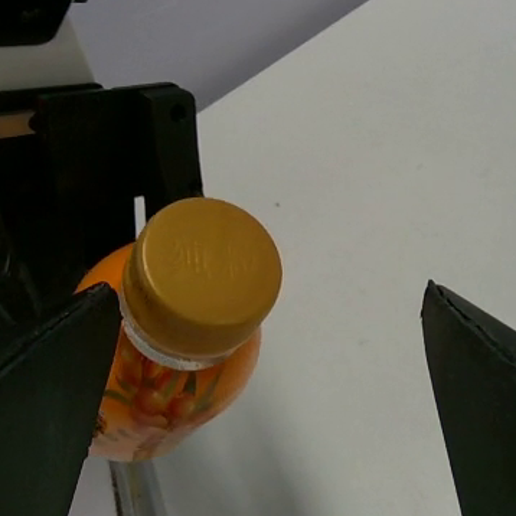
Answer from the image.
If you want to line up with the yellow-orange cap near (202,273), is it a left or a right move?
left
